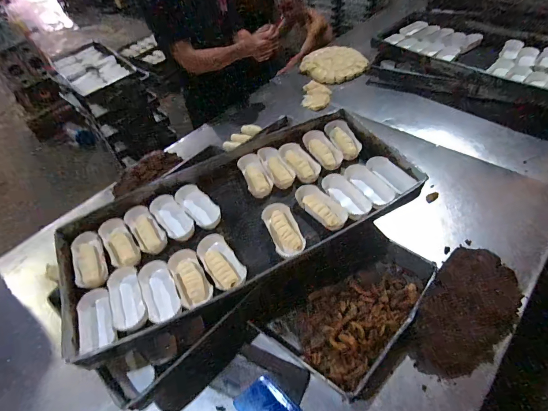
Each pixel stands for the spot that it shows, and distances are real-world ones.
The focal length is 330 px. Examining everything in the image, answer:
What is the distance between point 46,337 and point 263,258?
0.639m

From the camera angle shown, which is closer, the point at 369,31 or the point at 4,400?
the point at 4,400

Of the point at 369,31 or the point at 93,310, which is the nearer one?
the point at 93,310

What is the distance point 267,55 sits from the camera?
1.353 metres

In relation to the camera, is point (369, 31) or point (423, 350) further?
point (369, 31)

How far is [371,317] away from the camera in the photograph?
0.675 m

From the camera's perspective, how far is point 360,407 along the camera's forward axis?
0.598m

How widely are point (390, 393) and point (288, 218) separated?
1.356 feet

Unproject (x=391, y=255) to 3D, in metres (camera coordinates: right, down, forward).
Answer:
(0.268, 0.114, 0.718)

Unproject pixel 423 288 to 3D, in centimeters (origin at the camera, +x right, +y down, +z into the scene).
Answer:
(33.0, 18.3, 68.3)

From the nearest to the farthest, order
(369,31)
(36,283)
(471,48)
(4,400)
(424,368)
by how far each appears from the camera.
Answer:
(424,368), (4,400), (36,283), (471,48), (369,31)

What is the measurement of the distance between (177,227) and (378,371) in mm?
543

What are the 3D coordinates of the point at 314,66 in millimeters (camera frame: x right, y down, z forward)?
(177, -585, 1400)

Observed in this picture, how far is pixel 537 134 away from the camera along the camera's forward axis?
3.139ft

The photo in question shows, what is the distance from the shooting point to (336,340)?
2.150 feet

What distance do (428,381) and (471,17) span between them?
4.467 feet

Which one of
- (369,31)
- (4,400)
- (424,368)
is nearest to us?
(424,368)

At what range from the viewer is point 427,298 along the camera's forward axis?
2.213 feet

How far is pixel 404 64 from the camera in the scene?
1.250 m

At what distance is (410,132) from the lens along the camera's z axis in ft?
3.568

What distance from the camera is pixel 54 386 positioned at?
0.844 m

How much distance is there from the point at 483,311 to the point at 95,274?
2.756 feet

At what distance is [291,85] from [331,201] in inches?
30.18
